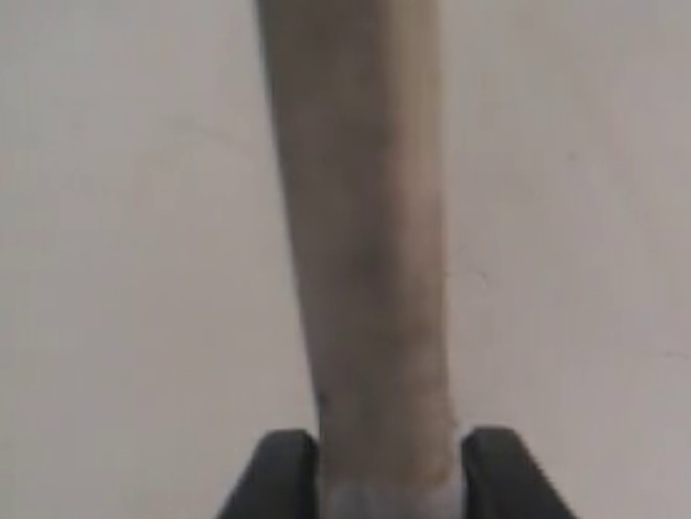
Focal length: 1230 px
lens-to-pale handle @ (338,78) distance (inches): 3.0
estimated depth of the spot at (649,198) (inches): 13.1
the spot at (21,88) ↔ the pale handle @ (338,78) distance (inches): 16.7
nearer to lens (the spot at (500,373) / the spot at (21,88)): spot at (500,373)
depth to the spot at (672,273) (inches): 12.5
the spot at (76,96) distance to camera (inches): 18.1
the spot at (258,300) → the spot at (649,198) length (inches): 4.6
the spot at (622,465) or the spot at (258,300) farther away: spot at (258,300)
